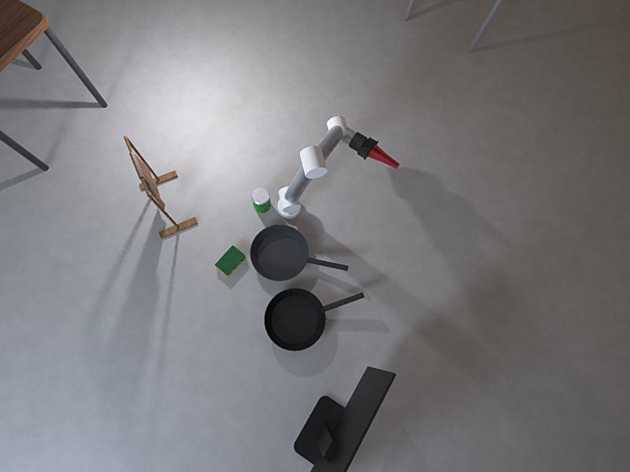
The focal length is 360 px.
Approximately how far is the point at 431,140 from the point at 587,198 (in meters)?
0.787

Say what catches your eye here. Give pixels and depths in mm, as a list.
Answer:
- can (261,200): 1465 mm
- pan (298,318): 1444 mm
- sponge (230,260): 1461 mm

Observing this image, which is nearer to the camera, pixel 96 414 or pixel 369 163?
pixel 96 414

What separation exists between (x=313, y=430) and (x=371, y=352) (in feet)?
1.181

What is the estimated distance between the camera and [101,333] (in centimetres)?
137.7

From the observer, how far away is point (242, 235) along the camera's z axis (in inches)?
60.24

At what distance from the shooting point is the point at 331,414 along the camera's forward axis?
1345 millimetres

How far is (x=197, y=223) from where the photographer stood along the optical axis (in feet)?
5.011

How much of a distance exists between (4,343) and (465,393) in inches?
69.23

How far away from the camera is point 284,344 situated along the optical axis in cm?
139.6

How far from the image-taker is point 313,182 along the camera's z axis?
162.7 centimetres

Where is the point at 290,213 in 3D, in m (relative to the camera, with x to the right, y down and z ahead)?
(-0.102, -0.096, 1.538)

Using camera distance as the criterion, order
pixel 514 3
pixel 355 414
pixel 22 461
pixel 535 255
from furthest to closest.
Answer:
pixel 514 3 → pixel 535 255 → pixel 22 461 → pixel 355 414

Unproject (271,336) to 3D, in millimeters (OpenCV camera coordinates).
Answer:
(-168, 386, 1385)

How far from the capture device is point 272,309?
1.435 metres

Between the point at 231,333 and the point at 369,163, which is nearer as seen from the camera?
the point at 231,333

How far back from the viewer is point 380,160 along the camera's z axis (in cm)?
144.0

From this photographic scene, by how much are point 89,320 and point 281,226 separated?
82.4 cm
